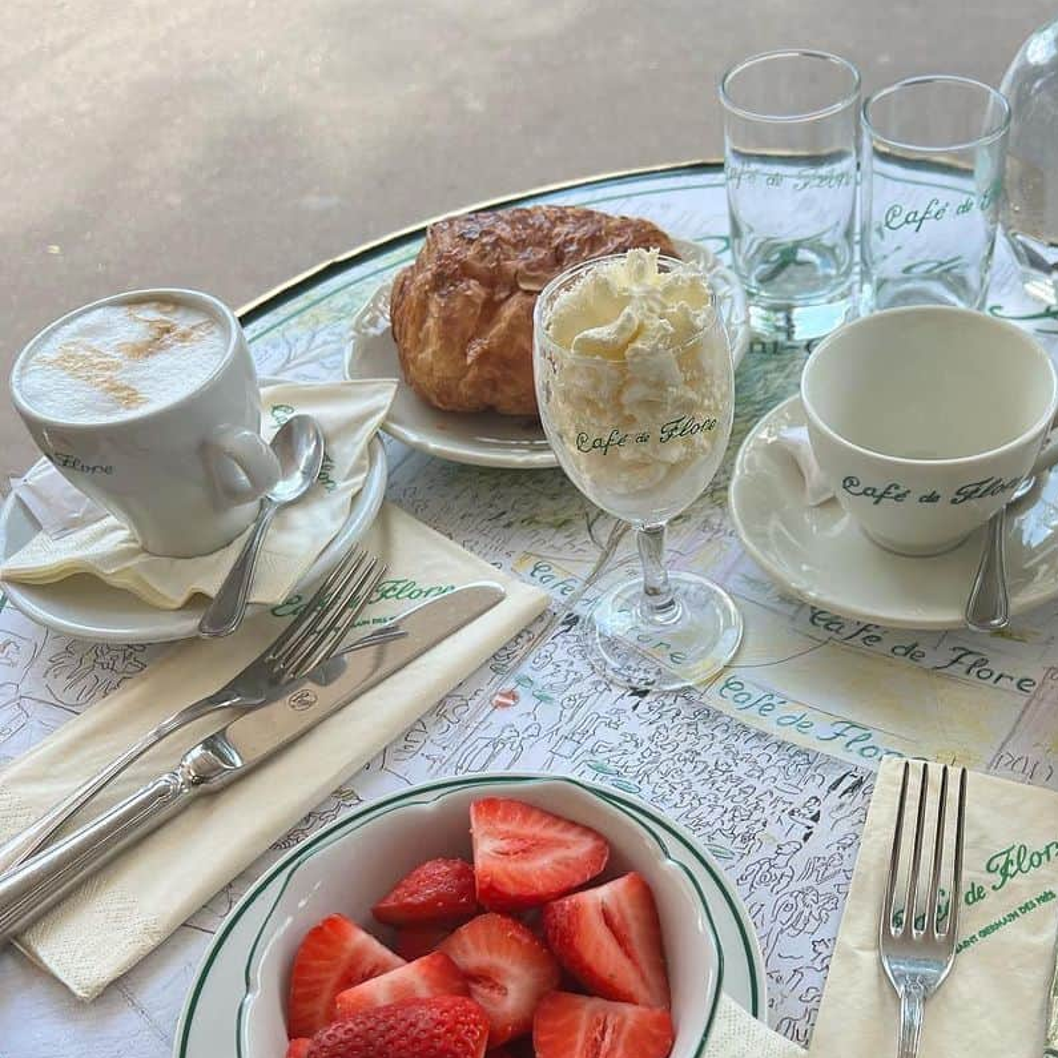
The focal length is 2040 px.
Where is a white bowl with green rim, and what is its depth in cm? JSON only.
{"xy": [373, 873], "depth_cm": 52.9}
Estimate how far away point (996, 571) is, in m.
0.634
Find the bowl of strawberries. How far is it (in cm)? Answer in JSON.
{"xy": [475, 997], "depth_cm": 50.0}
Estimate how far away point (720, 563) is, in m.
0.683
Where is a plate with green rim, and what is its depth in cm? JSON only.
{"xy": [214, 1054], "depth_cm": 52.6}
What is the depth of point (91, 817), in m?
0.594
